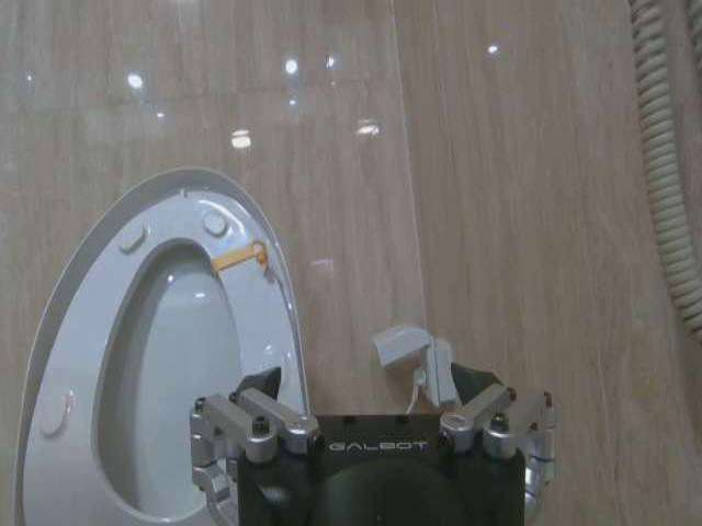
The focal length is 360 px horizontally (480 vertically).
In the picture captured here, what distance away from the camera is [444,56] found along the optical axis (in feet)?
2.181

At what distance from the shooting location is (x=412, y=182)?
893 millimetres

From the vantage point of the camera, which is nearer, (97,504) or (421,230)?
(97,504)

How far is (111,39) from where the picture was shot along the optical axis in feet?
2.764

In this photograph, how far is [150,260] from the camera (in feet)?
1.834

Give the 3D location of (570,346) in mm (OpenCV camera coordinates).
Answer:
(243, 68, 396)

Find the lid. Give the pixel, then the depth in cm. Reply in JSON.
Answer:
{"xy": [177, 363], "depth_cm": 56.0}

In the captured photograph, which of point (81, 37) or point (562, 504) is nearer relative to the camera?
point (562, 504)

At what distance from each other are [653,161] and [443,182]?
18.24 inches

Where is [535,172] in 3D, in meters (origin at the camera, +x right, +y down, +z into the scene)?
(0.222, -0.086, 0.434)

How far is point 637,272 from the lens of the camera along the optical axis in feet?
0.997

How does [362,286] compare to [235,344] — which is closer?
[235,344]

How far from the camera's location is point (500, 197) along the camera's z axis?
0.521 m

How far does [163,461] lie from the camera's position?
1.727ft

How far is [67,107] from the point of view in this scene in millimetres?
817

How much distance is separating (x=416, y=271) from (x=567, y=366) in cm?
47.1

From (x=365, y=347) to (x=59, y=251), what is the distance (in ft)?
2.301

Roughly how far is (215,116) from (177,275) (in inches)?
15.69
